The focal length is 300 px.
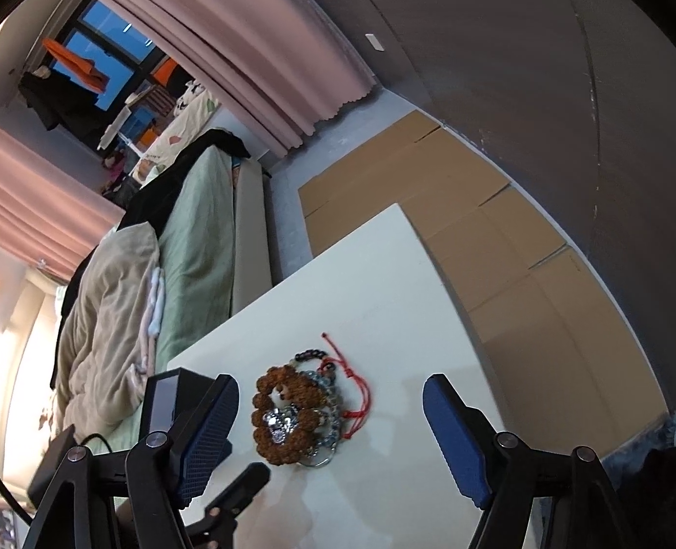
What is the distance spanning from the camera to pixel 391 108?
130.8 cm

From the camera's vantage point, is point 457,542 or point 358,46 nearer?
point 457,542

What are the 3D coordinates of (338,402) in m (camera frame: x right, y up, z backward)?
(0.001, -0.102, -0.224)

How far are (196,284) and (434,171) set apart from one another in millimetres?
801

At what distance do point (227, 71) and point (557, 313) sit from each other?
5.195 feet

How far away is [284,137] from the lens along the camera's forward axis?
4.889ft

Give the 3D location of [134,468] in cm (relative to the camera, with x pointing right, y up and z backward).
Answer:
(-5.2, -4.9, -5.2)

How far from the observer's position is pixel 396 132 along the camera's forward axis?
3.852ft

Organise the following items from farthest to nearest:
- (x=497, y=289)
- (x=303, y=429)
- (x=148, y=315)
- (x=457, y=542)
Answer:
1. (x=497, y=289)
2. (x=148, y=315)
3. (x=303, y=429)
4. (x=457, y=542)

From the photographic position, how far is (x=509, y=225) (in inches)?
26.83

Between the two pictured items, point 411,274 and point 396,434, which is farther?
point 411,274

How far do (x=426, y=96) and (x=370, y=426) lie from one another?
114.8cm

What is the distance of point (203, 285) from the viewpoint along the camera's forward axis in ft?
2.200

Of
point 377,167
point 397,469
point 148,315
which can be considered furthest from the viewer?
point 377,167

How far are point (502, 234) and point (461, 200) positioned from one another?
17.6cm

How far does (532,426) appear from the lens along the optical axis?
43.7 centimetres

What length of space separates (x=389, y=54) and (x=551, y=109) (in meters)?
0.834

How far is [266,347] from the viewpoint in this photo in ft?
1.041

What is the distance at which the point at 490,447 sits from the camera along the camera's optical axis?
6.7 cm

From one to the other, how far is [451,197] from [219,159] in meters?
0.921

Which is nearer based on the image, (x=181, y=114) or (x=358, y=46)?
(x=358, y=46)

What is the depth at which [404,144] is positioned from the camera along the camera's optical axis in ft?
3.605

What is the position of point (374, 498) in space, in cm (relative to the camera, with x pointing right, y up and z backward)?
(2.8, -16.0, -17.1)
